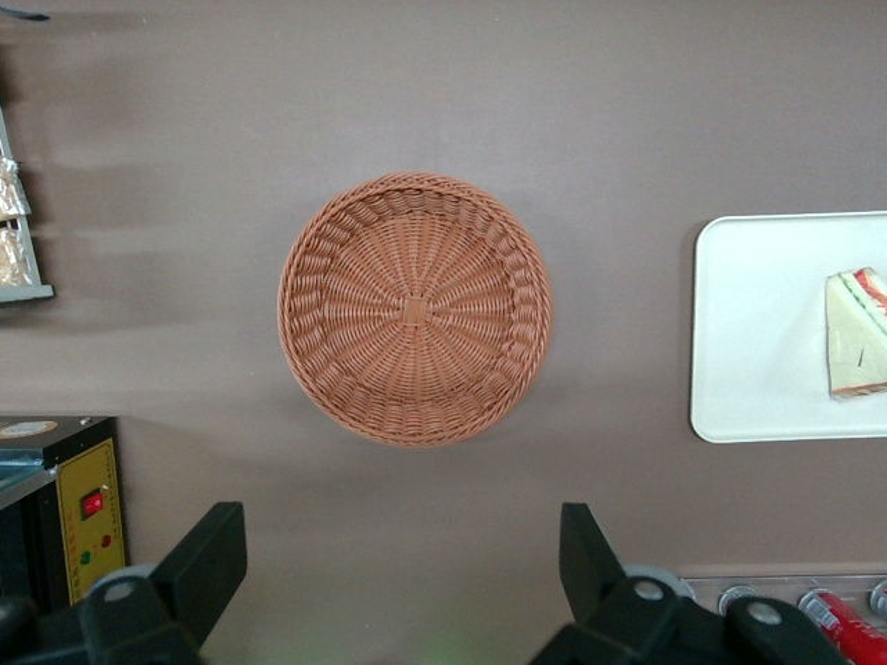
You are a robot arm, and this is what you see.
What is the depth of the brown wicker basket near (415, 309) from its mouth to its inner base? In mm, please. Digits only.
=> 44
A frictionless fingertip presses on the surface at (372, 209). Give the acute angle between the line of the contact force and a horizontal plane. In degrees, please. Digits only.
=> 33
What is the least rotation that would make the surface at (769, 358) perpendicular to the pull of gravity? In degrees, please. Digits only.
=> 0
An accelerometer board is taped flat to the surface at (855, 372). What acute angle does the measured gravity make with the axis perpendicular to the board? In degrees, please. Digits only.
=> 5
